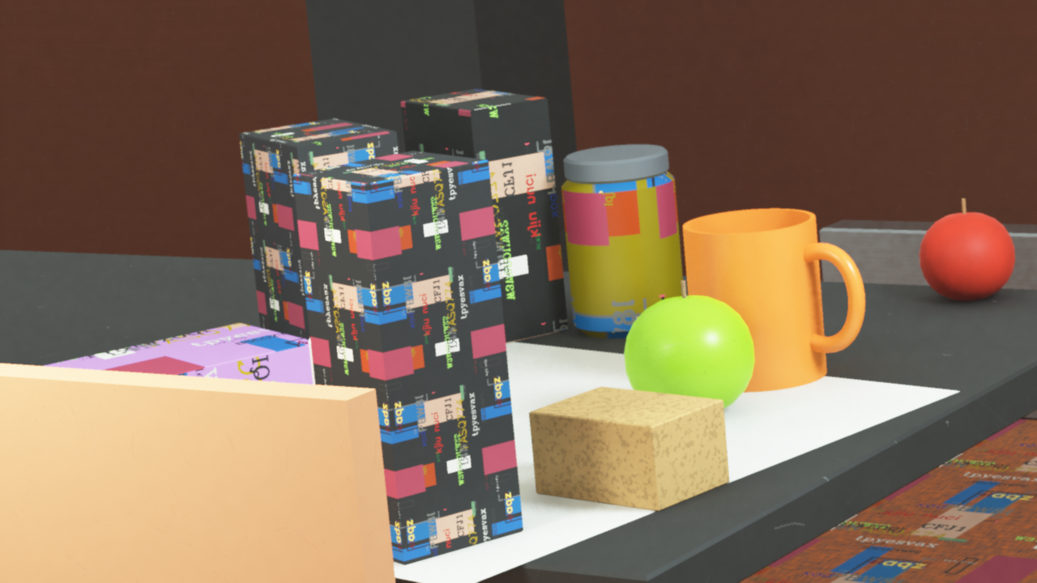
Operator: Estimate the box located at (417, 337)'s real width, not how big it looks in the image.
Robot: 0.3 feet
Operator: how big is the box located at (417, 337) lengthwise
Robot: 0.7 feet
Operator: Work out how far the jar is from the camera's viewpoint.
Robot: 6.5 feet
